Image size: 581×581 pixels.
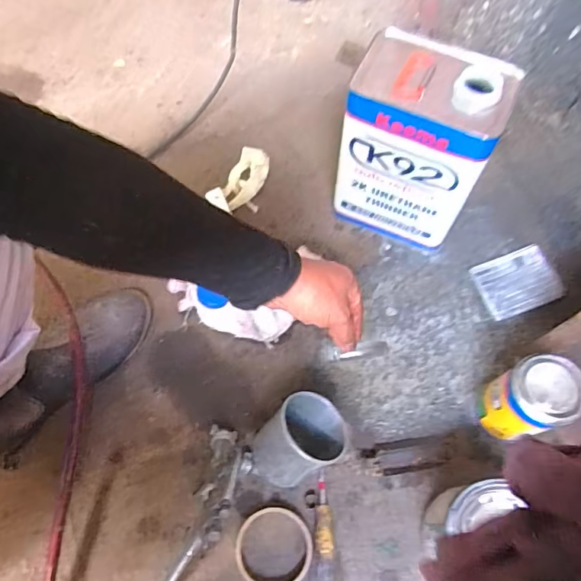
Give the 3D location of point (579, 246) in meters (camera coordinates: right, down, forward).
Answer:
(0.386, -0.059, 0.675)

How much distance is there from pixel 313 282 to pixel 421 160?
226mm

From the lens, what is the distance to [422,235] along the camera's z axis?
2.275ft

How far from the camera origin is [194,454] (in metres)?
0.623

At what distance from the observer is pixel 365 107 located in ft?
1.773

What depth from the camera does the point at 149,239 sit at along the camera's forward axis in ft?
1.202

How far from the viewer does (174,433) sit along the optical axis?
0.632m

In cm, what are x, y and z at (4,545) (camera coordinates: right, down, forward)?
(-33.6, 30.0, 58.8)

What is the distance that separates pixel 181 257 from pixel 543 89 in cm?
55.3

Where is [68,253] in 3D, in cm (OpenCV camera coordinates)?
(-15.8, -2.6, 35.2)

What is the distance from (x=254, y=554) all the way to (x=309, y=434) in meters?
0.151

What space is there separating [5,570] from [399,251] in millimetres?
635

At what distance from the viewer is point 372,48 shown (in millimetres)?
562

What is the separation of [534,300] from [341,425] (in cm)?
33.8

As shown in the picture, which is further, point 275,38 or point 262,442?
point 275,38

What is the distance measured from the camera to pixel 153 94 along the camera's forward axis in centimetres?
86.1

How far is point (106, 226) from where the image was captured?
0.350m

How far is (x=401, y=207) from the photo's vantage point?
25.88 inches

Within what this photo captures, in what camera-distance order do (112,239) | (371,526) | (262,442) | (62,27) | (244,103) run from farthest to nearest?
(62,27) > (244,103) > (371,526) > (262,442) > (112,239)

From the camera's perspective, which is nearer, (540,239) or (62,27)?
(540,239)

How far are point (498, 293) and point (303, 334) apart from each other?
0.275 meters

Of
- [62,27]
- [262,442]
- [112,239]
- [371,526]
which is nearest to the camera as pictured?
[112,239]

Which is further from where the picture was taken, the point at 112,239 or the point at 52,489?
the point at 52,489
